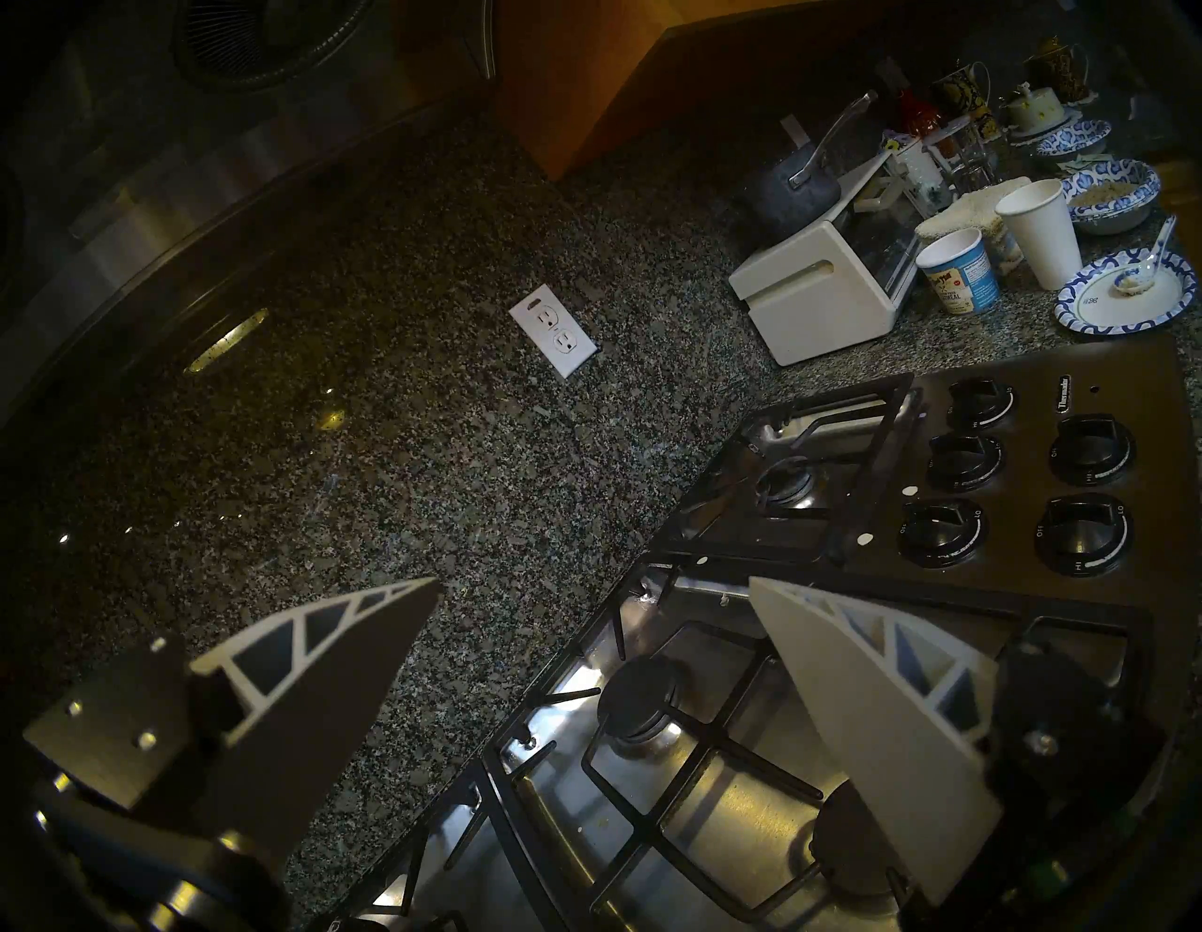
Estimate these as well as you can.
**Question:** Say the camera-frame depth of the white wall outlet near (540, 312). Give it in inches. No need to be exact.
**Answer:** I'd say 23 inches.

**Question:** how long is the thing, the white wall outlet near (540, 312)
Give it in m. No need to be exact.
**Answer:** Maybe 0.11 metres.

